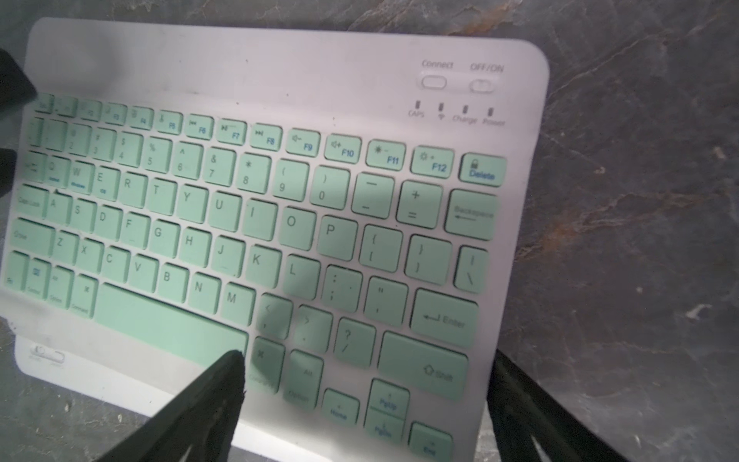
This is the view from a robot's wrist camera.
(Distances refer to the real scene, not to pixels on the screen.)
The distance from the point at (370, 136) to the point at (150, 69) is 0.113 m.
The z-distance from the camera to the point at (300, 287) is 0.106 m.
The camera sees the point at (445, 333) at a depth of 0.093 m.
The range from the camera to the point at (171, 171) is 0.118 m.
The distance between the lens and the point at (370, 136) is 0.101 m.
From the lens, the point at (341, 42) is about 0.104 m away.
